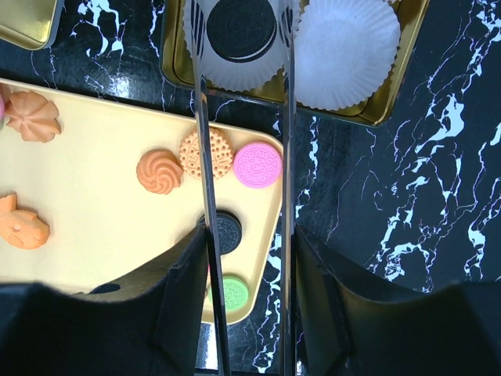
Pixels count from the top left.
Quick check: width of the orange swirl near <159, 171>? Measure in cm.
4 centimetres
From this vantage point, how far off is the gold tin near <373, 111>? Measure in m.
0.25 metres
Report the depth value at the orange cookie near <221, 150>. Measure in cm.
27 centimetres
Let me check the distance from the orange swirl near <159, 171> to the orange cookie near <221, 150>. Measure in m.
0.06 metres
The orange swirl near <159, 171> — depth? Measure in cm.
27 centimetres
